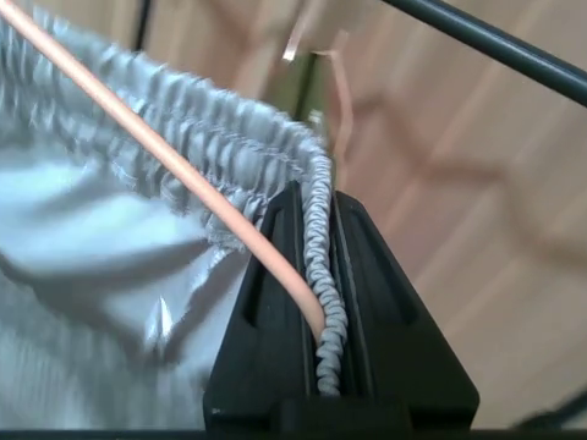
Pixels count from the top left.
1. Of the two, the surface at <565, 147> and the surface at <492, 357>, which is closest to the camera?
The surface at <565, 147>.
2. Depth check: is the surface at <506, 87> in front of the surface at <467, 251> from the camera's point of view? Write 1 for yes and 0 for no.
1
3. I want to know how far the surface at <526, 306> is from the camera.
597 mm.
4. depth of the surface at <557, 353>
605 mm.
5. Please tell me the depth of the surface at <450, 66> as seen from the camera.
499 mm.
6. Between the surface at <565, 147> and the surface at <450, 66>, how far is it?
175 mm.
